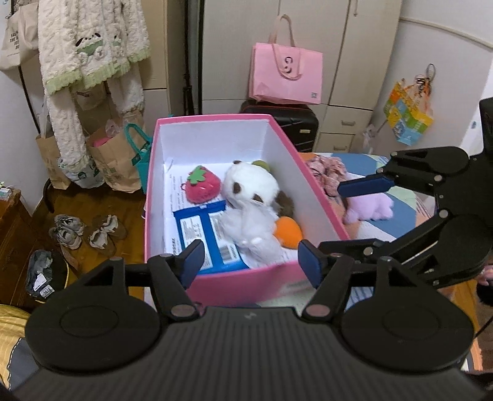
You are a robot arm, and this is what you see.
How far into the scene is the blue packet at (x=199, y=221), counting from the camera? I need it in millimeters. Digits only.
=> 330
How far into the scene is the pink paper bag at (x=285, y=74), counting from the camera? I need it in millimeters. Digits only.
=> 899
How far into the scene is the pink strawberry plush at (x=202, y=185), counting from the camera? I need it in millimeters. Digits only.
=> 356
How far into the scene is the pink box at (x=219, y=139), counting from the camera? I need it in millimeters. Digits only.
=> 412
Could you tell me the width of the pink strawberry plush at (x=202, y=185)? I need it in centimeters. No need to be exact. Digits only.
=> 5
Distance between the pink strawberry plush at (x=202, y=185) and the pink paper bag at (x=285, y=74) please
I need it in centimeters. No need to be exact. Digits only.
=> 77
